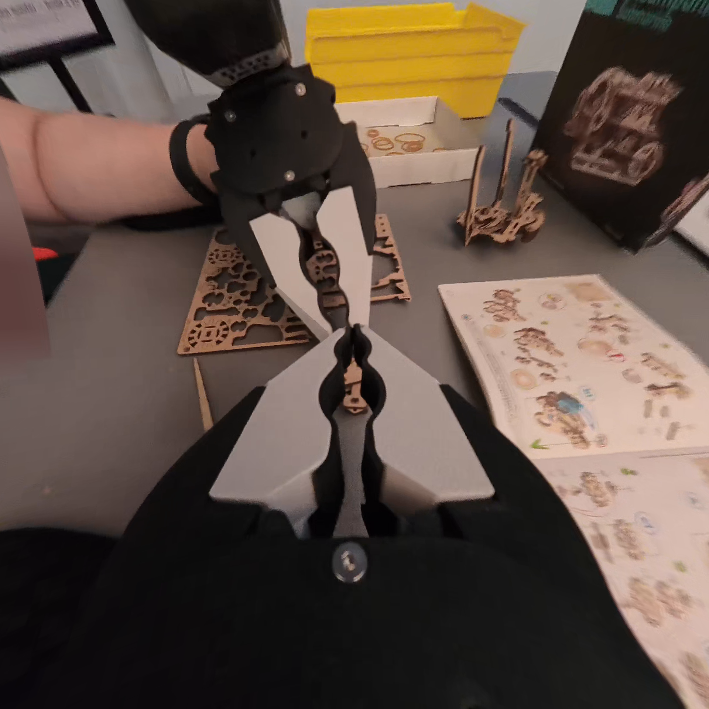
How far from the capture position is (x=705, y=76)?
20.5 centimetres

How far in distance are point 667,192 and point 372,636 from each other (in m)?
0.361

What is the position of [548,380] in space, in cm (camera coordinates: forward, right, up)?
(18.7, 12.1, -1.7)

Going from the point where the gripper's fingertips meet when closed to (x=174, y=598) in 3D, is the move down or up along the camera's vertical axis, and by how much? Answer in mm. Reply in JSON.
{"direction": "down", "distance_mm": 51}

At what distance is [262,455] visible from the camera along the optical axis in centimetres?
7.3

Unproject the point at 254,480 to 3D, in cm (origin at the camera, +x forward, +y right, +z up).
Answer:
(6.7, -2.3, -2.9)

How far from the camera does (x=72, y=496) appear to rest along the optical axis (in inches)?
6.63

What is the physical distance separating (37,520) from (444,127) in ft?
1.902

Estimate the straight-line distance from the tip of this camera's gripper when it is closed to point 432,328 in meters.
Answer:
0.101

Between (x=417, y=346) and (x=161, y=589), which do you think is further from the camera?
(x=417, y=346)

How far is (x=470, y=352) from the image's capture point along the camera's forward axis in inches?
8.00

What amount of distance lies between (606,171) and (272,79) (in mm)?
313

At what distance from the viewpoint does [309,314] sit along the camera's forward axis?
0.188 m

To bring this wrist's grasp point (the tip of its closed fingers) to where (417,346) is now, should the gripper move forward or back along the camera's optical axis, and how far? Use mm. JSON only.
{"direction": "forward", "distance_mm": 70}

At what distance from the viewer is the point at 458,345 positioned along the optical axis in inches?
8.76

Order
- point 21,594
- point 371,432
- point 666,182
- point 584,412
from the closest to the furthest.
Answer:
point 371,432 < point 21,594 < point 584,412 < point 666,182

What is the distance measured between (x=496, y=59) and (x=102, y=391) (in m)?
0.608

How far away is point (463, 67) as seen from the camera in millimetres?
415

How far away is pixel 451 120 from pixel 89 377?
1.666 ft

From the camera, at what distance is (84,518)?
16.2 centimetres

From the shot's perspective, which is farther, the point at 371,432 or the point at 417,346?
the point at 417,346

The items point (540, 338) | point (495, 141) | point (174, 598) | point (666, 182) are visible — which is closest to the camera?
point (174, 598)

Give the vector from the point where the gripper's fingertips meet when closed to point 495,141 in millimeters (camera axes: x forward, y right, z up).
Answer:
(272, 203, 291)

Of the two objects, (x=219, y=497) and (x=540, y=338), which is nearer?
(x=219, y=497)

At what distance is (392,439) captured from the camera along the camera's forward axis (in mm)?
77

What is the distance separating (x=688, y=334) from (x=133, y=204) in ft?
1.623

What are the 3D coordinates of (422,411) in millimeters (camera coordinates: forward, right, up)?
(86, 20, -17)
